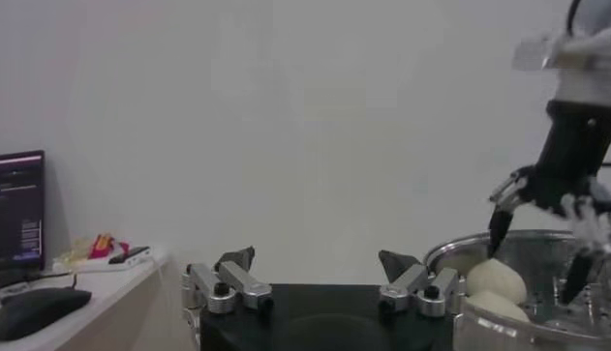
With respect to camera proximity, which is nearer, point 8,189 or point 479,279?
point 479,279

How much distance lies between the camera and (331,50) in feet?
2.107

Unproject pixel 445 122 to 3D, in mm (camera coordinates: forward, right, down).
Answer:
(641, 283, -107)

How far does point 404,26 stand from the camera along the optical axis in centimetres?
62.6

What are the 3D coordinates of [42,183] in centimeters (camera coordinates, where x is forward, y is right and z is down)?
(68.5, -57.3, 1.7)

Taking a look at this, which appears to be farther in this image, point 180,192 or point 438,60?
point 180,192

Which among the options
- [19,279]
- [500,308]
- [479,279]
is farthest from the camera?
[19,279]

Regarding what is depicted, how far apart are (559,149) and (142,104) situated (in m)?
0.714

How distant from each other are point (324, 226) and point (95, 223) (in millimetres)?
512

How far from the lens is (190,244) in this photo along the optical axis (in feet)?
2.293

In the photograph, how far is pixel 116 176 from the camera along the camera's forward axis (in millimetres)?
696

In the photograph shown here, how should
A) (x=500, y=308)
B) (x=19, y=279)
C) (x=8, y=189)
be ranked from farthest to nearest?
1. (x=8, y=189)
2. (x=19, y=279)
3. (x=500, y=308)

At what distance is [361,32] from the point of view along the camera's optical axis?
0.634 m

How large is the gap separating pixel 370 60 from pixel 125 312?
2.533 ft

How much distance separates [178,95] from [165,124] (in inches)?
2.70

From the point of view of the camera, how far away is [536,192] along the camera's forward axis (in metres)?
0.335

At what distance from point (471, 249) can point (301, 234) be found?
33.1 cm

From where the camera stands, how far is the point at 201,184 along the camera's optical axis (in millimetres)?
687

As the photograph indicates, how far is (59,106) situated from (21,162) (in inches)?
5.75

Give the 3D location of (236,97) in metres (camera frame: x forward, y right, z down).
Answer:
(0.665, -0.144, -0.163)

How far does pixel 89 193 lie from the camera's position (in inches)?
27.62

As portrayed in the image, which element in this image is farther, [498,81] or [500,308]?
[498,81]

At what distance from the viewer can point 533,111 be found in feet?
2.053
